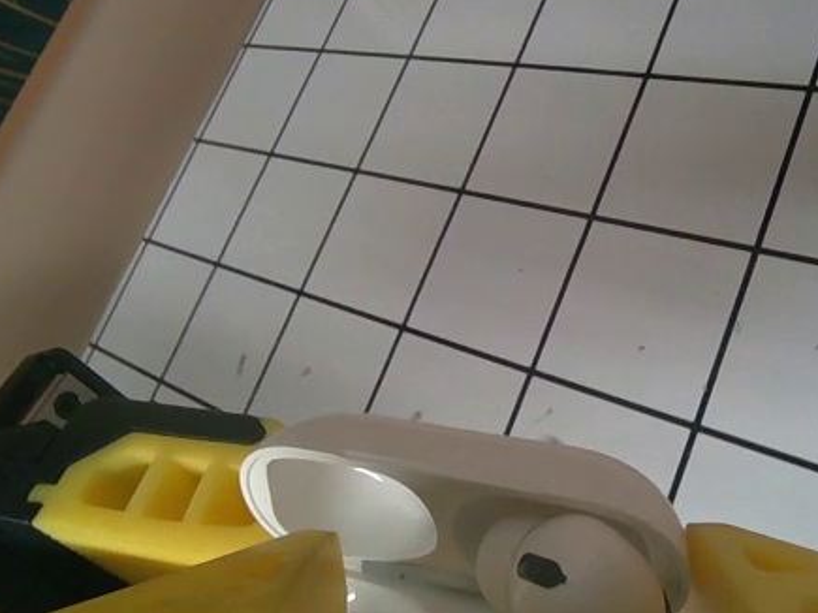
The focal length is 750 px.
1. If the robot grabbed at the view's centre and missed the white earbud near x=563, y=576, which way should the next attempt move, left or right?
right
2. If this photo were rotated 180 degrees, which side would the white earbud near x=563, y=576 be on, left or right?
left
